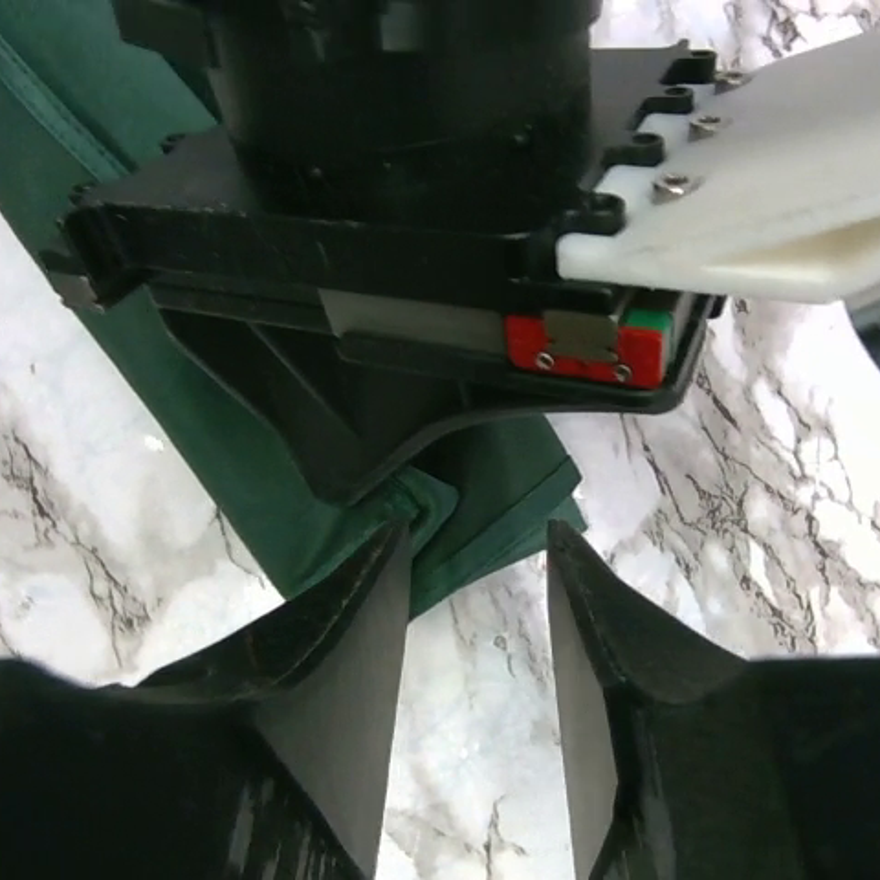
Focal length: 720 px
Prompt: i need the depth for the cloth located at (33, 59)
A rough figure will do.
Response: 18 centimeters

Prompt: Could you work out how far sideways the hand must move to line up with the cloth located at (33, 59)? A rough figure will do.
Response: left by 11 centimeters

